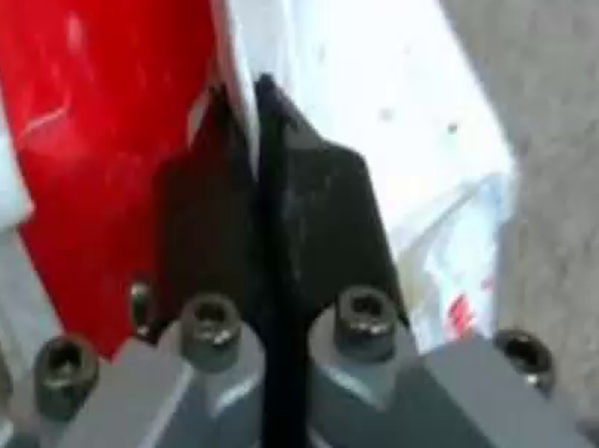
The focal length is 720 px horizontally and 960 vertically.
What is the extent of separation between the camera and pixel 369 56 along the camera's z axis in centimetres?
14.8

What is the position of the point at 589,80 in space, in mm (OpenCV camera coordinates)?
(64, -25, 175)

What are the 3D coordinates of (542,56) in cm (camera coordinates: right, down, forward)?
(5.2, -2.8, 16.7)

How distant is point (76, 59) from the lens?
0.130m

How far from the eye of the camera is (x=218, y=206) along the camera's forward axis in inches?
4.51

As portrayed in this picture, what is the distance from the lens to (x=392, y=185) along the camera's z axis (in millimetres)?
147

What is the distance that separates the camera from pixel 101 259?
0.413 feet

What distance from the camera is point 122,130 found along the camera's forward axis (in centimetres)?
13.4

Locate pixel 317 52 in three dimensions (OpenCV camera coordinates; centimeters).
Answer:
(0.3, -2.6, 14.3)

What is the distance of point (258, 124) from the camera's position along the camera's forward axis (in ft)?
0.429

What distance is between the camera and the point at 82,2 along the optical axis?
0.131 meters

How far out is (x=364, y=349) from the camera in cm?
9.3
